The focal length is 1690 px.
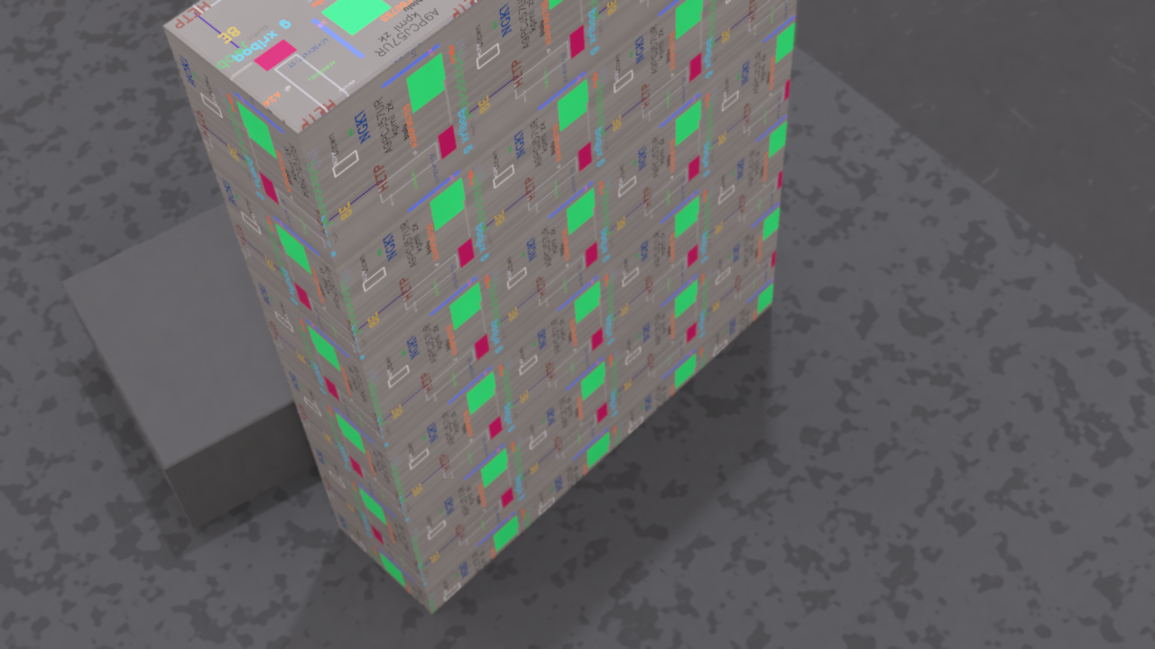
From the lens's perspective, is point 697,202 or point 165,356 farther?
point 165,356

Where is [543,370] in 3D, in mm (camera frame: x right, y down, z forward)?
(-12, 16, 608)

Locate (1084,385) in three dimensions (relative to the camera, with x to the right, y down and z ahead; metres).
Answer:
(0.212, 0.025, 0.707)

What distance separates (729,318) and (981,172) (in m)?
0.95

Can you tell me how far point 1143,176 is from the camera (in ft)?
5.20

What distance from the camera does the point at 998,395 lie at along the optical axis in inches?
27.79

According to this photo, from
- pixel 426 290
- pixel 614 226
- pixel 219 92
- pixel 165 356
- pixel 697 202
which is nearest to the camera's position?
pixel 219 92

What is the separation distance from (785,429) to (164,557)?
25.8 cm

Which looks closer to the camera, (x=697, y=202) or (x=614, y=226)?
(x=614, y=226)

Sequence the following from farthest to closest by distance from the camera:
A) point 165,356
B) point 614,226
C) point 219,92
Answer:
point 165,356
point 614,226
point 219,92

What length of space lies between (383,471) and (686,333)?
162 mm

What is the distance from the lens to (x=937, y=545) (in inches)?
26.30

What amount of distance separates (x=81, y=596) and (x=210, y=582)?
0.169ft

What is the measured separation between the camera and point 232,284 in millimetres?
694

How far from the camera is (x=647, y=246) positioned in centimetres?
61.1

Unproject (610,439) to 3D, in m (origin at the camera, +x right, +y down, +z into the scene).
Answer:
(0.013, 0.047, 0.691)

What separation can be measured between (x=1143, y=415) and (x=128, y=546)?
16.49 inches

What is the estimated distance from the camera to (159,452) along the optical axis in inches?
25.61

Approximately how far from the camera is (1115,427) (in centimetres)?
69.5

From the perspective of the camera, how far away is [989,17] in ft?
5.61

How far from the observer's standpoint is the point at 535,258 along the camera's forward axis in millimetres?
555

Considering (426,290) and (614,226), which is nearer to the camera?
(426,290)

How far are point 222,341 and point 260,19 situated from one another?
0.833 ft
